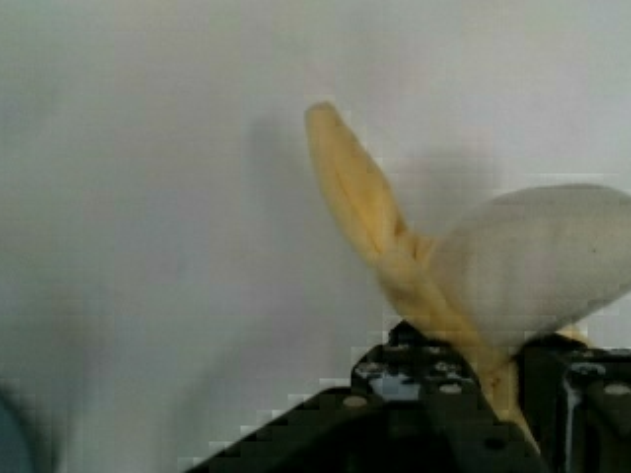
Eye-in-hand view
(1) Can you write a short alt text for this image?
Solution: A black gripper with a yellow and off-white item between its jaws.
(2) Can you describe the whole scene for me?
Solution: The view is a blurry close-up of a pale, plain surface with soft shadows on it. Dark gripper parts come in from the bottom, with a yellow tapered piece and a rounded grey-white piece rising between them. A bit of something blue shows in the lower left corner.
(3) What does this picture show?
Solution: It shows a black gripper at a soft-looking yellow and grey-white item, above a pale surface.
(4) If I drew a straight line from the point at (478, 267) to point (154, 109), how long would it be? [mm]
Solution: Approximately 117 millimetres
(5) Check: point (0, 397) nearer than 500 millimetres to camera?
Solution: Yes
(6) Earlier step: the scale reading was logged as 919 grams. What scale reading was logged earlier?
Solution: 919 grams
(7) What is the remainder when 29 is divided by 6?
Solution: The remainder is 5.
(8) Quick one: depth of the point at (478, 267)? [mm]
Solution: Approximately 155 millimetres
